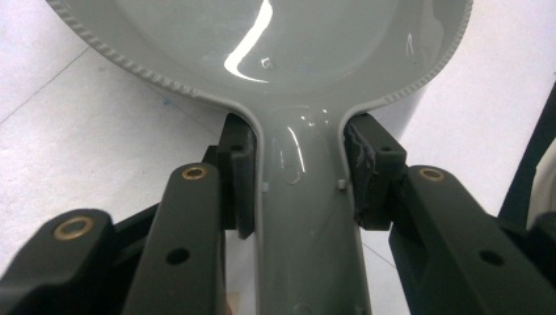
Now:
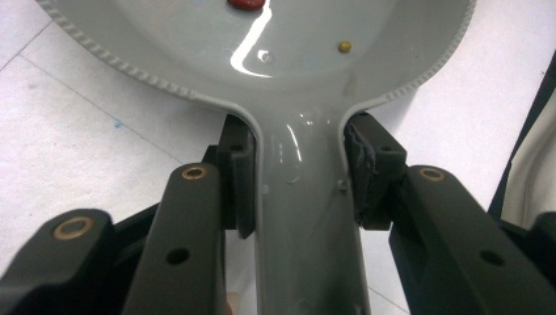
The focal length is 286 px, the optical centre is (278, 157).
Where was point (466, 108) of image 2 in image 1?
[477, 103]
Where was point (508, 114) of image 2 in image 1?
[521, 110]
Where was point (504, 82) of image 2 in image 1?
[515, 80]
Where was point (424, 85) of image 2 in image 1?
[435, 81]
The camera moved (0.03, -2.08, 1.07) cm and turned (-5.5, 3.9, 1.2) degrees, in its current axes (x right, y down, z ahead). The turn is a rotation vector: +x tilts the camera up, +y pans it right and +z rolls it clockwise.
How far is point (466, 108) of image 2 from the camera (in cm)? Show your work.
Match in image 1: (477, 103)
Lens distortion: small
Corrected for the turn = (477, 103) rotated by (5.5, -3.9, -1.2) degrees = (452, 73)
Shift in y = 73 - 108 = -35 px
Pixels from centre = 73 - 157 = -84 px
Depth = (focal length × move down - pixels from centre × move ahead) / shift = (286 × (-2.08) - (-84) × 1.07) / (-35) = (-594.88 - (-89.88)) / (-35) = -505 / (-35) = 14.4 cm
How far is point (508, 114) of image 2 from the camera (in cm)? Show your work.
Match in image 1: (521, 110)
Lens distortion: small
Corrected for the turn = (521, 110) rotated by (5.5, -3.9, -1.2) degrees = (493, 80)
Shift in y = 80 - 114 = -34 px
Pixels from centre = 80 - 157 = -77 px
Depth = (focal length × move down - pixels from centre × move ahead) / shift = (286 × (-2.08) - (-77) × 1.07) / (-34) = (-594.88 - (-82.39)) / (-34) = -512.49 / (-34) = 15.1 cm
